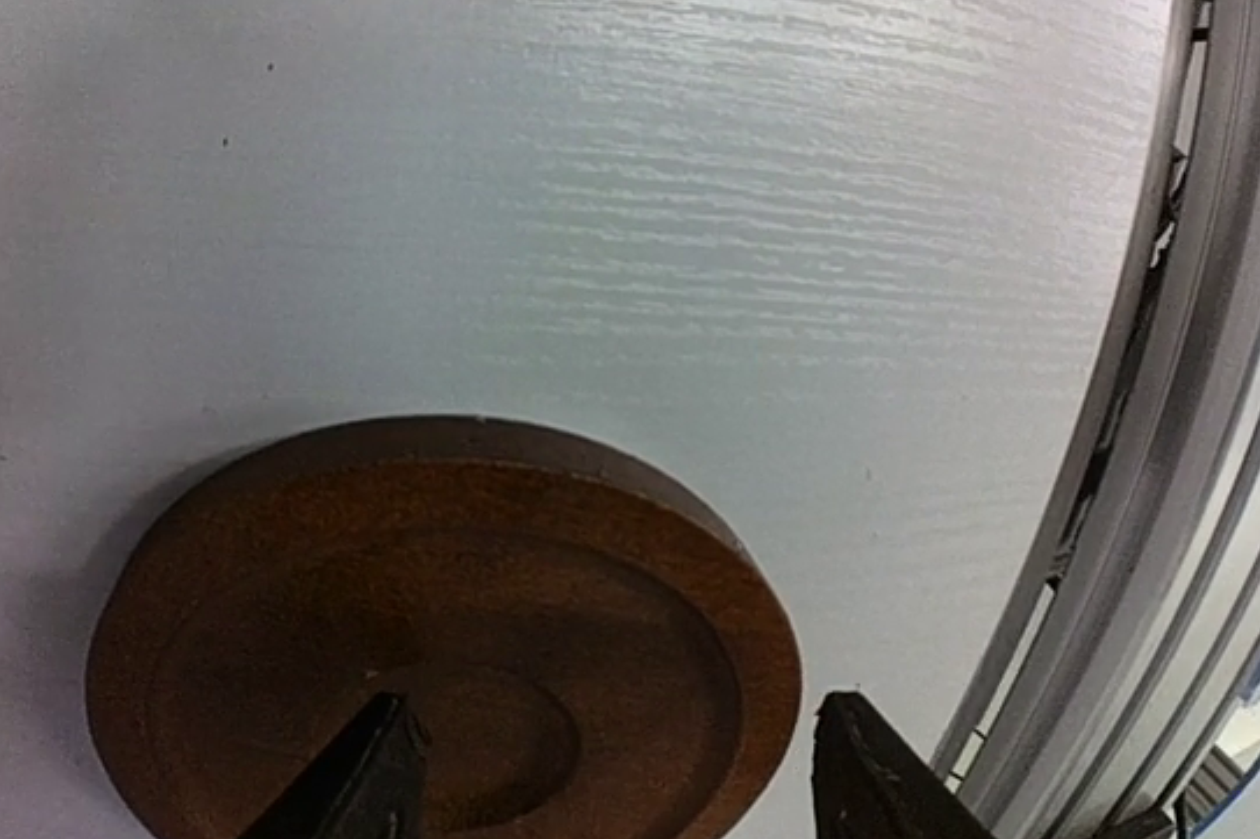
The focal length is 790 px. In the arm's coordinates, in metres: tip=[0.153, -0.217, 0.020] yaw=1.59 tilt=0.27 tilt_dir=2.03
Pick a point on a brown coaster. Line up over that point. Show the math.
Brown coaster: pixel (586, 642)
Spot straight below the gripper: (601, 676)
Error right in the image ≈ -0.002 m
Error up in the image ≈ 0.007 m
Image right, in the arm's axes = (cos(yaw), sin(yaw)) = (cos(1.59), sin(1.59)) = (-0.019, 1.000)
Image up, in the arm's axes = (-sin(yaw), cos(yaw)) = (-1.000, -0.019)
Move = error right · image right + error up · image up = -0.002 · (-0.019, 1.000) + 0.007 · (-1.000, -0.019) = (-0.007, -0.002) m
Target = tip + move = (0.153, -0.217) + (-0.007, -0.002) = (0.146, -0.219) m
Distance to move = √((-0.007)² + (-0.002)²) = 0.007 m
Lined up before the move (within 0.02 m)? 0.007 < 0.02, so yes
